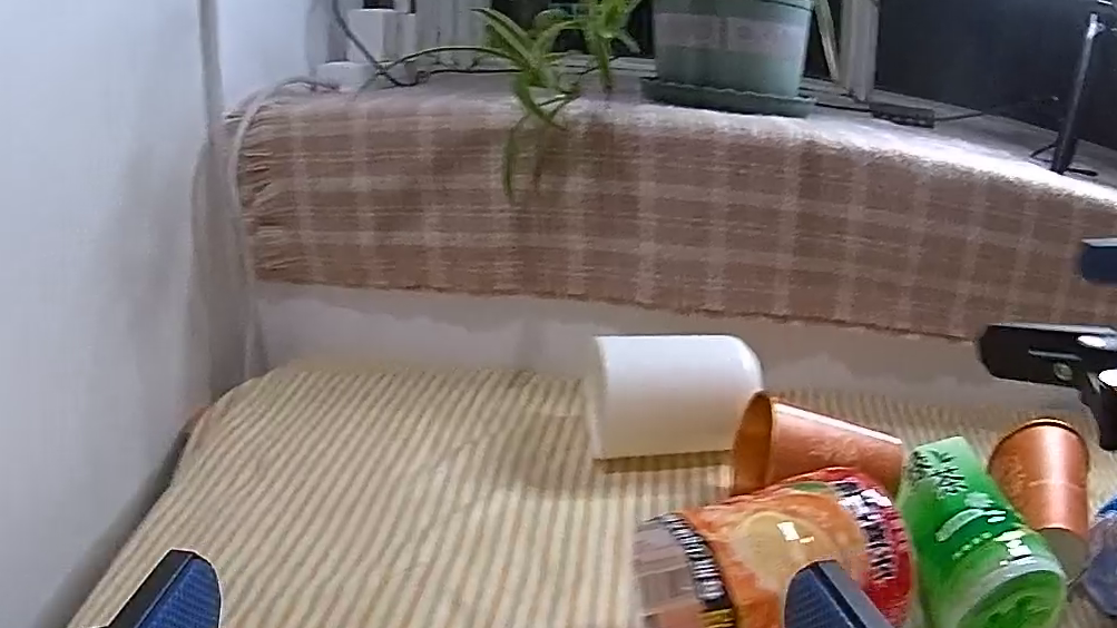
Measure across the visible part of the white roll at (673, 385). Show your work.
True size ≈ 7.5 cm
Edge pixels: (673, 335), (673, 463)
Size in pixels = 463 - 335 = 128 px
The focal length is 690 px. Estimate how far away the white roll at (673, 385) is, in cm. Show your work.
Depth = focal length × true size / size in pixels = 690 × 7.5 / 128 = 40.4 cm
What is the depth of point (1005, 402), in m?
0.443
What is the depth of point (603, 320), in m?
0.483
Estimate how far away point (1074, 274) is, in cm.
38.2
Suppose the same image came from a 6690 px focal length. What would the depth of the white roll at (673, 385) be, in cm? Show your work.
Depth = focal length × true size / size in pixels = 6690 × 7.5 / 128 = 392.0 cm
